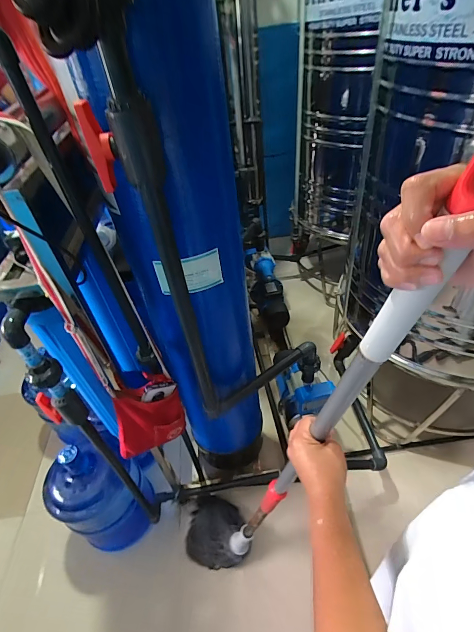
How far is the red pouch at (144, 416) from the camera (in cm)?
80.0
